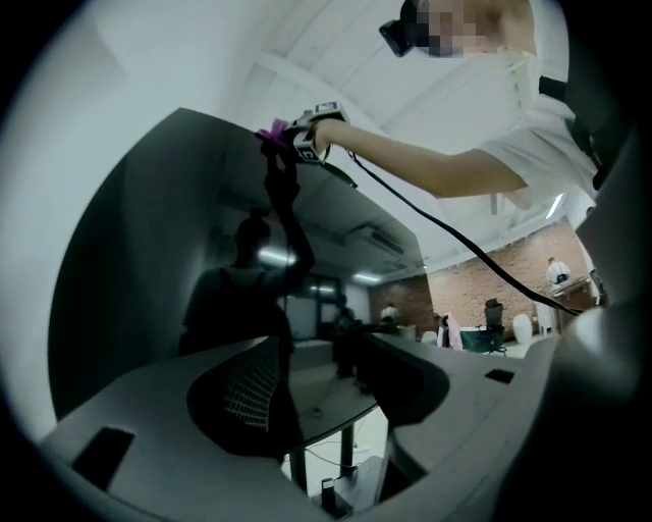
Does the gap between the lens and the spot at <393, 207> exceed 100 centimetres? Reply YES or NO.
YES.
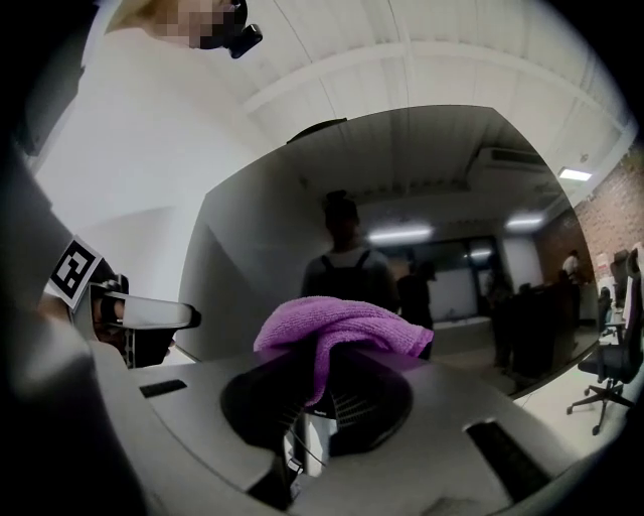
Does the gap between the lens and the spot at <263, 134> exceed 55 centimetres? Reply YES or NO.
YES.
